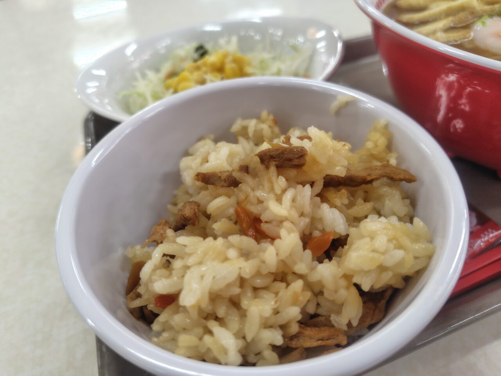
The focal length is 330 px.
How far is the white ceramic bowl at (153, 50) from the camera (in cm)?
22.0
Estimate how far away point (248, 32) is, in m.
0.197
